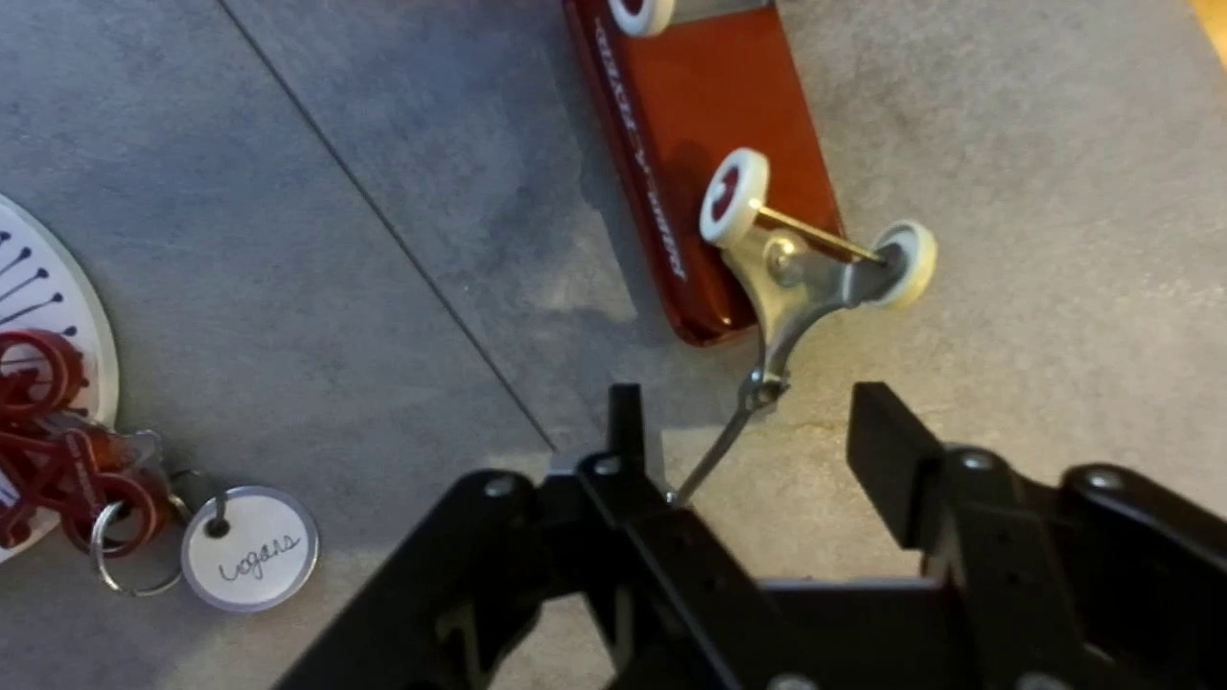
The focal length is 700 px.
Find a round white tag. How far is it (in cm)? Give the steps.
Location: (249, 566)
Opposite edges: (250, 486), (250, 611)
Apparent size = 611 - 486 = 125 px
Physical size ≈ 3.1 cm
Depth = focal length * physical size / apparent size = 700 * 3.1 / 125 = 17.4 cm
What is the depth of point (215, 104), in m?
0.175
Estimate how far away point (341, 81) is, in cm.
17.8
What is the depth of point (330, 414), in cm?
18.2
